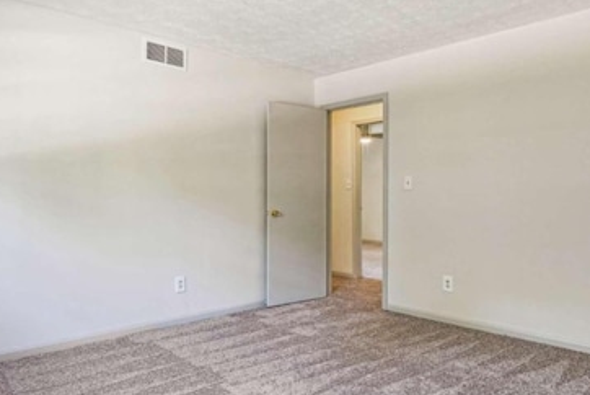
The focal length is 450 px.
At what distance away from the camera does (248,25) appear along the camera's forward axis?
3.44 meters

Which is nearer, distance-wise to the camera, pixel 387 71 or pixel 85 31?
pixel 85 31

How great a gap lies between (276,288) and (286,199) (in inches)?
34.5

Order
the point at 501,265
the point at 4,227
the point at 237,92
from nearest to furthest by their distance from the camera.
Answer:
the point at 4,227 → the point at 501,265 → the point at 237,92

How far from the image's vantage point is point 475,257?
12.1 ft

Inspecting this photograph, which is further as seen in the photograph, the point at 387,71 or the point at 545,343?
the point at 387,71

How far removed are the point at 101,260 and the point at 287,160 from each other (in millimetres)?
1974

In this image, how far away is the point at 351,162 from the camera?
599 cm

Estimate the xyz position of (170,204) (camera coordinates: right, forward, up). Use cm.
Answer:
(-104, 377, -6)

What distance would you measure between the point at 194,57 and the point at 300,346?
256 cm

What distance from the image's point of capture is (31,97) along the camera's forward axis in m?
3.07

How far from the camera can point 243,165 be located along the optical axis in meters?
4.31

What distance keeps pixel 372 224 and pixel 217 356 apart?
688 cm

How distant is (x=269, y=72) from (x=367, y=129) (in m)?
3.81

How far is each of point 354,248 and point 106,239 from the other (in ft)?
11.1

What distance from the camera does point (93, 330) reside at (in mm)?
3365

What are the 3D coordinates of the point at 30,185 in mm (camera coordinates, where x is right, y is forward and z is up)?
(-1788, 3060, 83)

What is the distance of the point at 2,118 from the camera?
2.95 m

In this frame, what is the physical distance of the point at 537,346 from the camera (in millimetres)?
3209

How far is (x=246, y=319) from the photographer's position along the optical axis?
13.0 feet

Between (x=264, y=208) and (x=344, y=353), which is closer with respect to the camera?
(x=344, y=353)

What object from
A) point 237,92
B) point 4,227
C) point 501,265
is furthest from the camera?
point 237,92

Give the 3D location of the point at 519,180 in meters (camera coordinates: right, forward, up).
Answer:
(1.72, 3.41, 0.13)
